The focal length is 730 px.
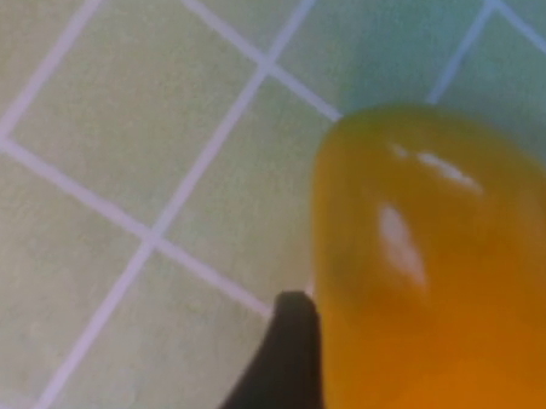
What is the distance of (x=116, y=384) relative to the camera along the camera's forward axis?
0.567 feet

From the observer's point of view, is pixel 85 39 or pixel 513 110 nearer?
pixel 85 39

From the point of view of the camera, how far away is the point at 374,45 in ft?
0.611

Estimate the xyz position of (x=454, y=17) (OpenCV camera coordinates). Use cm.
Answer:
(4.7, -4.8, 19.2)

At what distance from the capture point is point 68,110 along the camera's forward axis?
0.543 feet

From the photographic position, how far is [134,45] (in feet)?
0.553

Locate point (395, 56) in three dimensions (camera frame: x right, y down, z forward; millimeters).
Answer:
(31, -38, 188)

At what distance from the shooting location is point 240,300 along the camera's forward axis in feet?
0.595

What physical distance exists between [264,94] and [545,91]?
0.261 feet

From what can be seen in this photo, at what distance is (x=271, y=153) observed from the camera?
0.181 meters

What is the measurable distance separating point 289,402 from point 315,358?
1.3 cm

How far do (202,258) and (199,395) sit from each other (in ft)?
0.110

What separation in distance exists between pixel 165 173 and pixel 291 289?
0.043 m

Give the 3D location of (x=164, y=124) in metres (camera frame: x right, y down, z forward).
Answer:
(-0.026, -0.019, 0.173)

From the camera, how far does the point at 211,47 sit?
0.573ft

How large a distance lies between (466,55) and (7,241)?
12.3 centimetres

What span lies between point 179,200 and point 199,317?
0.029 meters

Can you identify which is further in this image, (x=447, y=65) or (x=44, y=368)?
(x=447, y=65)

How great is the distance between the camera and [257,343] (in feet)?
0.601

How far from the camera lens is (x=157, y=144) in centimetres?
17.2

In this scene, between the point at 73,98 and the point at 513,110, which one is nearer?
the point at 73,98
